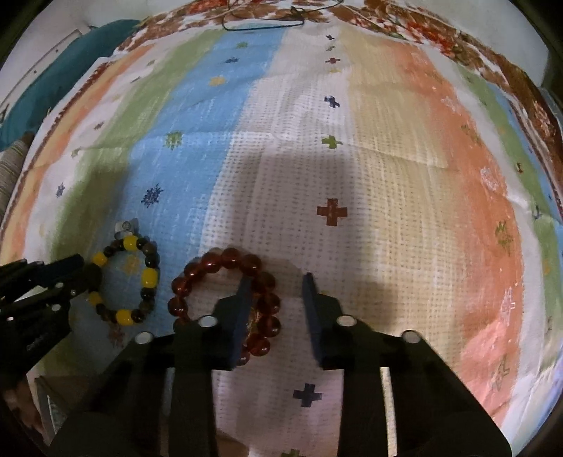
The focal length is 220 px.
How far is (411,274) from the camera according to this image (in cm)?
12.1

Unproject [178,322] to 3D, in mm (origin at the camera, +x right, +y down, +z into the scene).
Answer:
(-63, 58, 115)

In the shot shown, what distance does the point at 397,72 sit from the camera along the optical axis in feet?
0.716

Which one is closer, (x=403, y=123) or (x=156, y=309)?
(x=156, y=309)

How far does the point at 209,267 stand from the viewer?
0.412 feet

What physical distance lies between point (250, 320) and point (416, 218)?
5.15 inches

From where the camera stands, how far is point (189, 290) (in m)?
0.124

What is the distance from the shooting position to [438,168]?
150 millimetres

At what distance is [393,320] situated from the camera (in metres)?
0.111

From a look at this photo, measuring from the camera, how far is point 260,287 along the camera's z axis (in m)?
0.121

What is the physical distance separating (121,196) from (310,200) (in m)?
0.166

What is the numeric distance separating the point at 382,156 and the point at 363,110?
0.059 meters

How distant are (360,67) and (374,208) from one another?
218 mm

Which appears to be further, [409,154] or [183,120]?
[183,120]

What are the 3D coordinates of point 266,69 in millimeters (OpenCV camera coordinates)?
(-18, -199, 214)

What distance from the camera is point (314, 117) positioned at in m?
0.170

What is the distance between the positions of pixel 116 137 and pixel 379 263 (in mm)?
300

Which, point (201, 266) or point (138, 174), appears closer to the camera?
point (201, 266)

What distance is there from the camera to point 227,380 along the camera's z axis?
10.4 cm

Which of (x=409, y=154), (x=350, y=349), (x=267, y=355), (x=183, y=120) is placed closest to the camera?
(x=350, y=349)

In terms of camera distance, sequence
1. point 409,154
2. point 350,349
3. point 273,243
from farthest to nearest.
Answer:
point 409,154, point 273,243, point 350,349

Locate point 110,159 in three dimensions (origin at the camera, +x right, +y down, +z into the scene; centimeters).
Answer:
(-19.1, -7.9, 17.6)

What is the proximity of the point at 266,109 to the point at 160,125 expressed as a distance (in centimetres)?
11.5
